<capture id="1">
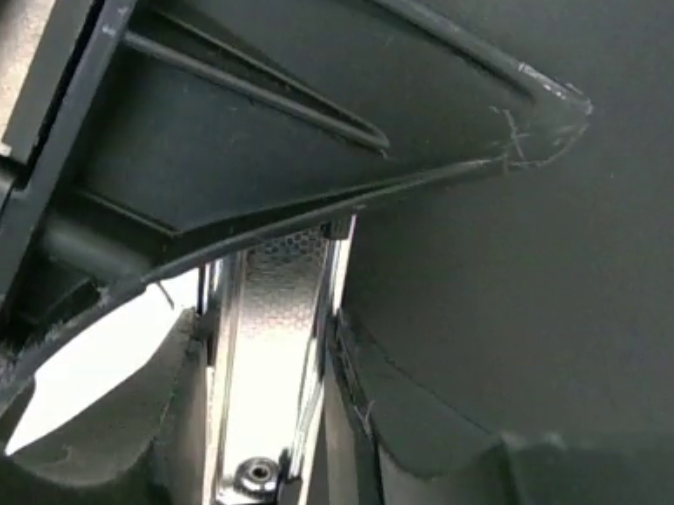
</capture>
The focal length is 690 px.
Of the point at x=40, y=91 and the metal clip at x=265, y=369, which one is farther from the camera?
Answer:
the metal clip at x=265, y=369
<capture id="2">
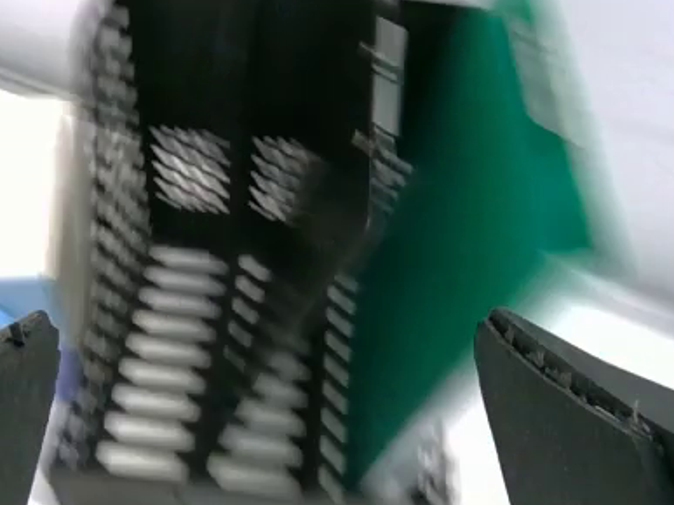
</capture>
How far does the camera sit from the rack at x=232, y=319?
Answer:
approximately 56.1 cm
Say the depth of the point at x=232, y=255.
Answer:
approximately 60.3 cm
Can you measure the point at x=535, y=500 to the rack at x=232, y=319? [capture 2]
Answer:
approximately 45.6 cm
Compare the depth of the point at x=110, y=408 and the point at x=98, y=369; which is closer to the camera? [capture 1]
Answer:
the point at x=110, y=408
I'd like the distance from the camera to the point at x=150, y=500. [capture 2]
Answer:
approximately 43.7 cm
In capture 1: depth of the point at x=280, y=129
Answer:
approximately 10.8 cm
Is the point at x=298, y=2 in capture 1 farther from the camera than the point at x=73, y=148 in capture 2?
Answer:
no
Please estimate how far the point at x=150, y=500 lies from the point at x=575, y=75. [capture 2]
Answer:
approximately 46.3 cm
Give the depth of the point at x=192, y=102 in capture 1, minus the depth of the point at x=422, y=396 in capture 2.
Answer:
-27.7 cm
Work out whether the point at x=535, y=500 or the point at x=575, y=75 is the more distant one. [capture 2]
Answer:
the point at x=575, y=75
